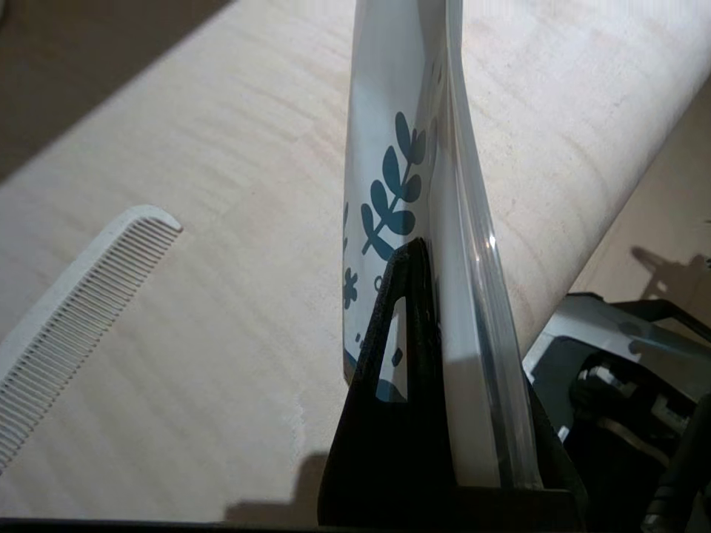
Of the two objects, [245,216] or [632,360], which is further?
[632,360]

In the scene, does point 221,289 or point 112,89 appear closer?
point 221,289

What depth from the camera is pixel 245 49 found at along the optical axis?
226 mm

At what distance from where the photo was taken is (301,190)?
0.654 ft

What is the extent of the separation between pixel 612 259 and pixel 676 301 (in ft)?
0.524

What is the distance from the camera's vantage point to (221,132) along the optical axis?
0.209 metres

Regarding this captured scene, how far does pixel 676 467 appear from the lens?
0.362 meters

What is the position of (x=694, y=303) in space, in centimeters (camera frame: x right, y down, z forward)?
(72.2, 8.0, 97.9)

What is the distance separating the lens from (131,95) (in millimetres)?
216

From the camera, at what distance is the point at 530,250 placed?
0.638 feet

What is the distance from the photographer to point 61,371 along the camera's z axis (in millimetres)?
173

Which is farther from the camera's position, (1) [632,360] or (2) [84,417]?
(1) [632,360]

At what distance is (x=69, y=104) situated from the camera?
0.702 ft

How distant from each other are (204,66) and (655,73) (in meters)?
0.214

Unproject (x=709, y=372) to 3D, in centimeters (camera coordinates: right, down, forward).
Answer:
(50.9, 15.3, 65.7)

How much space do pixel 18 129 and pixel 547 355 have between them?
0.662 metres

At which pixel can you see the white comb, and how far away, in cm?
[59, 340], 17.6 cm

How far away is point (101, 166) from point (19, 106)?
49 mm
